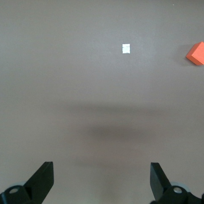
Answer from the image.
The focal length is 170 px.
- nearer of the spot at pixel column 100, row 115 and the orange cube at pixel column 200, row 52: the orange cube at pixel column 200, row 52
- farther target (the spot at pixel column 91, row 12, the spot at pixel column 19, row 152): the spot at pixel column 19, row 152
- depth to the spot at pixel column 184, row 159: 58 cm
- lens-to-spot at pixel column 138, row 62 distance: 54 cm
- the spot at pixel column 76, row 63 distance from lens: 56 cm
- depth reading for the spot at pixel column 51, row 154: 64 cm
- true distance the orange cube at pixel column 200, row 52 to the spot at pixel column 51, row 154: 62 cm
